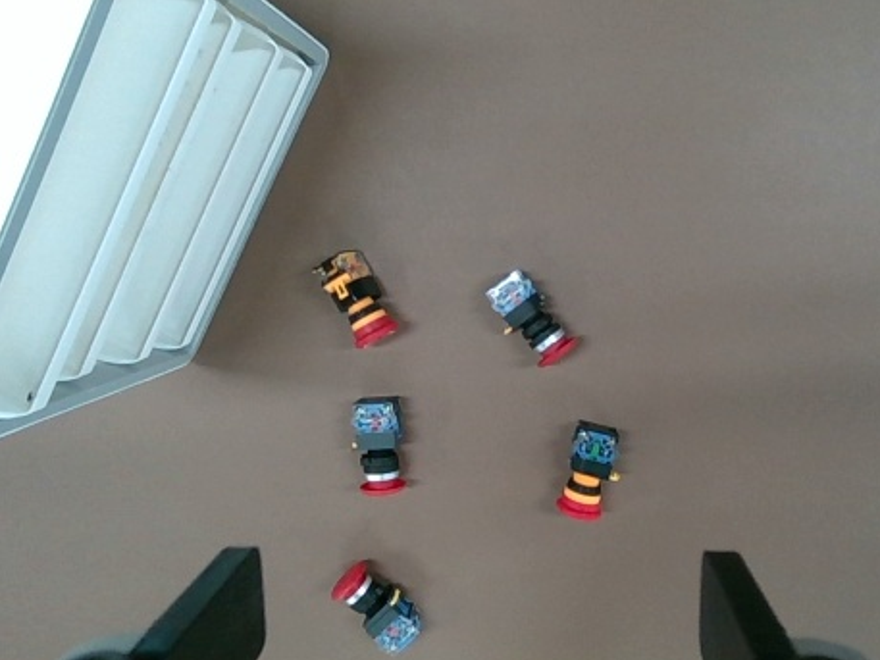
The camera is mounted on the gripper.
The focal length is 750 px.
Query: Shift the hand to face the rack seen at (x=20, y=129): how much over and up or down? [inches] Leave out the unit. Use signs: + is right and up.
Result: [-8.5, +5.1]
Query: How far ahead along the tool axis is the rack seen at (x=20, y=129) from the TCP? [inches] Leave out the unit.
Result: 7.0
